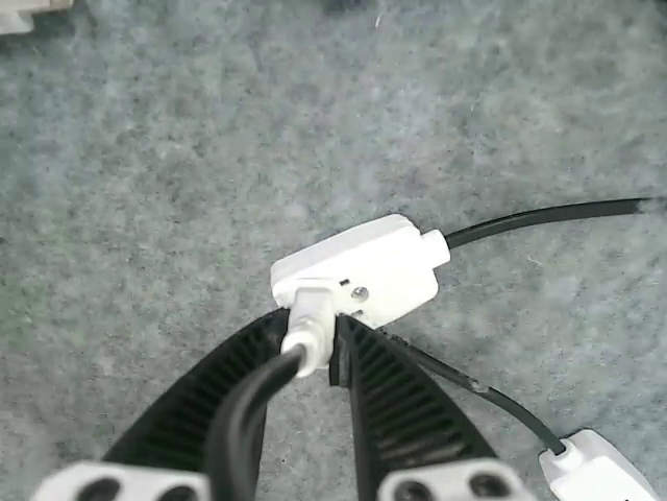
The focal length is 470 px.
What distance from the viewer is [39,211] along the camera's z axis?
15.6 centimetres

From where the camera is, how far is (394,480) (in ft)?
0.251

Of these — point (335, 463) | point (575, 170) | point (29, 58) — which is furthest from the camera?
point (335, 463)

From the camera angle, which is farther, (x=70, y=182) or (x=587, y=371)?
(x=587, y=371)

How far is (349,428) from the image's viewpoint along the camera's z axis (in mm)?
203

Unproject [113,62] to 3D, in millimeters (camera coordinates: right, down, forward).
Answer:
(-67, -55, 138)

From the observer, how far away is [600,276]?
175 millimetres

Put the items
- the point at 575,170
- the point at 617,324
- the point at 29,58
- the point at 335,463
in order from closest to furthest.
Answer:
1. the point at 29,58
2. the point at 575,170
3. the point at 617,324
4. the point at 335,463

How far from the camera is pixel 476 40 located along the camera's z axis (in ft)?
0.457

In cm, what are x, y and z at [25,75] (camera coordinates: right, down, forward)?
(-9.4, -5.2, 13.8)

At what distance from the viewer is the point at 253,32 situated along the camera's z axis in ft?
0.446

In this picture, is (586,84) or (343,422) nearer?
(586,84)

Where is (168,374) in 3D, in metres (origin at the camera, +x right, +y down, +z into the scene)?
(-0.070, 0.049, 0.187)

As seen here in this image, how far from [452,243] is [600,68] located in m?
0.070

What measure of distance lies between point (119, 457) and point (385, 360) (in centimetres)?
5.8

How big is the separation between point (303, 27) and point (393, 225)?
64 millimetres

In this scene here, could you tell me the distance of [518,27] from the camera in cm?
13.8

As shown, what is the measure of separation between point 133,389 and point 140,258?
0.060 metres

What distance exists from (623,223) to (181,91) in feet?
0.505

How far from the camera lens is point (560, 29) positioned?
0.139 metres

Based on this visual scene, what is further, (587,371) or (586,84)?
(587,371)

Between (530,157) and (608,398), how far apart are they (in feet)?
0.380

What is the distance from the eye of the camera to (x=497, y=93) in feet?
0.479
